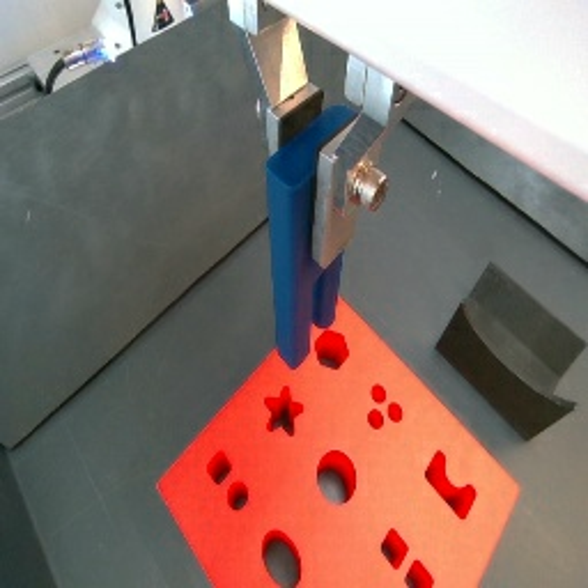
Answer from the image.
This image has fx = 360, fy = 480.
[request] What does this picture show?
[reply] It shows a gripper holding a blue two-pronged piece over a red board with shaped holes, on a grey surface.
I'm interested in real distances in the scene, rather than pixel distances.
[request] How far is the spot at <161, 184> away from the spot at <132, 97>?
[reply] 7.6 cm
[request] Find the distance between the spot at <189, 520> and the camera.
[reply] 30.2 cm
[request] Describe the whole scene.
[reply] A metal gripper holds a blue piece with two prongs above a red board full of shaped holes. The board lies on a dark grey surface, with a dark, curved block to its right. Part of some white equipment with a cable is visible at the top left.
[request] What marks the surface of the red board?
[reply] It has cut-out holes in various shapes, including circles, a star and a hexagon.
